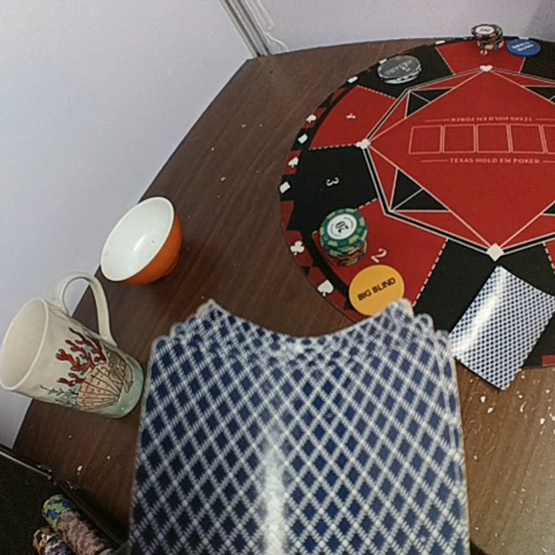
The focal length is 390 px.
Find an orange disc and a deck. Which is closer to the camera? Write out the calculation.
Orange disc: pixel (377, 289), depth ≈ 32.8 cm
Deck: pixel (297, 439), depth ≈ 5.8 cm
Comparison: 5.8 < 32.8
Answer: deck
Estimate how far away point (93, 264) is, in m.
0.542
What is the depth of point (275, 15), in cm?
63.3
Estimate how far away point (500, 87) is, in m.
0.387
